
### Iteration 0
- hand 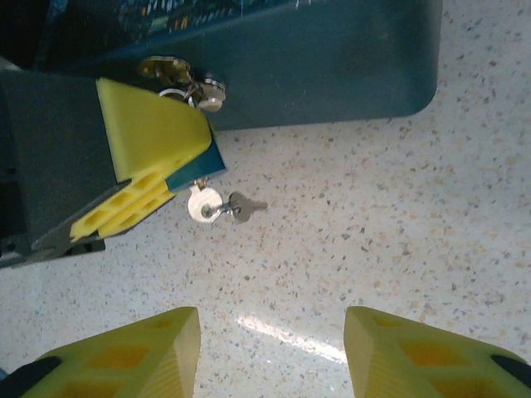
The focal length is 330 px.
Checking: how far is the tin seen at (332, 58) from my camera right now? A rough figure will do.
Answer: 10 centimeters

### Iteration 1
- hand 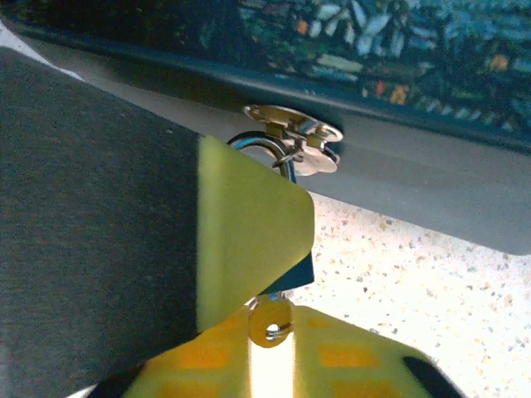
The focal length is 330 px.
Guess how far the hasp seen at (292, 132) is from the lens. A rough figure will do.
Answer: 9 centimeters
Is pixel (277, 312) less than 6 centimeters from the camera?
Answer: no

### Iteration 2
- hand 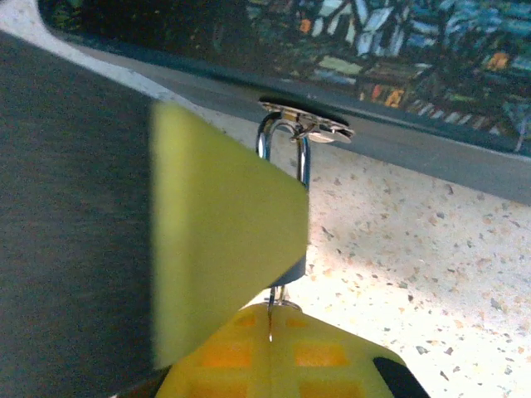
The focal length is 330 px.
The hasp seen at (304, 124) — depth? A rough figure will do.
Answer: 8 centimeters
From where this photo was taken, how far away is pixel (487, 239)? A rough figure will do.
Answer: 12 centimeters

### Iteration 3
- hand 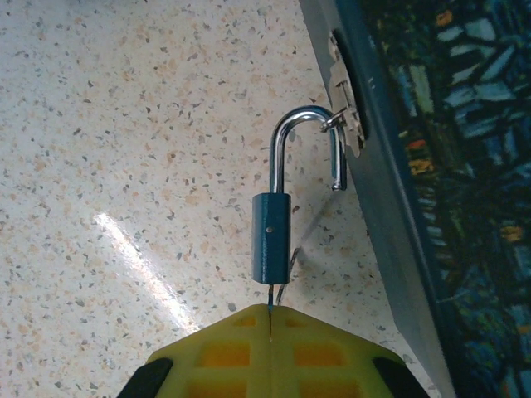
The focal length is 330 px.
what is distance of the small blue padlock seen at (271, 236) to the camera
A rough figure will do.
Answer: 9 centimeters
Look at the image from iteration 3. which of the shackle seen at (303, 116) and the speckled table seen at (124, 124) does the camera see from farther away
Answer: the speckled table
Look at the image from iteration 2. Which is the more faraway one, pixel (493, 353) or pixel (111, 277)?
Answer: pixel (493, 353)
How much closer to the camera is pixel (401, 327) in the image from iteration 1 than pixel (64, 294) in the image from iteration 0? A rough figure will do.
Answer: 15 centimeters
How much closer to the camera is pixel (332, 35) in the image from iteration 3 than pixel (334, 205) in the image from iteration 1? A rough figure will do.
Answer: 10 centimeters
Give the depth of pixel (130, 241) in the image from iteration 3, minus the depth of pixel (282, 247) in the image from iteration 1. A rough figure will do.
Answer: 7 centimeters
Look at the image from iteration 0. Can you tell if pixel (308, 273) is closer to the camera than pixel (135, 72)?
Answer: no
